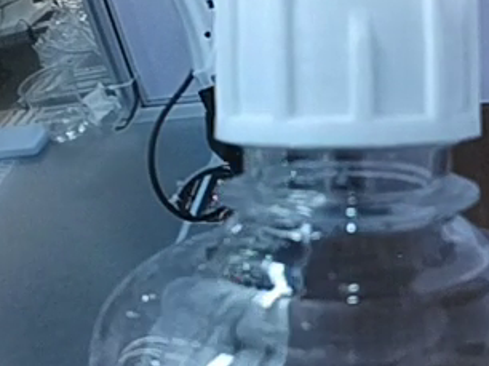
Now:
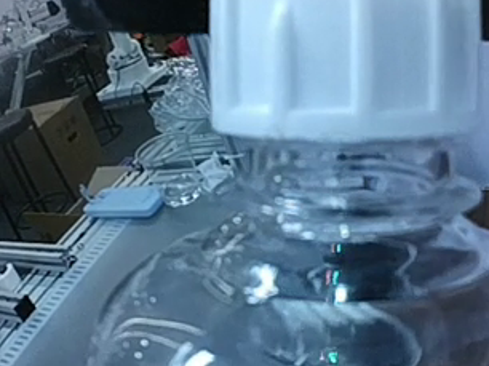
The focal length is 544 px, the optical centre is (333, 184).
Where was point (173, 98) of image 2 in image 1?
[57, 32]
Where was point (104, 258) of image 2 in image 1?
out of view
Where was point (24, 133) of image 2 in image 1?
out of view
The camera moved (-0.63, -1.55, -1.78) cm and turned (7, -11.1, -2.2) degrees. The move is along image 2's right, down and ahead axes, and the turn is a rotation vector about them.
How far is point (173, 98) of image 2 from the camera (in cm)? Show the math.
Same point in image 1: (57, 32)
Lens distortion: too large to triangulate
Depth ≈ 105.6 cm
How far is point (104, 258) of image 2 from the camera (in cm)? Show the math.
Same point in image 1: out of view, so can't triangulate
Depth ≈ 72.6 cm
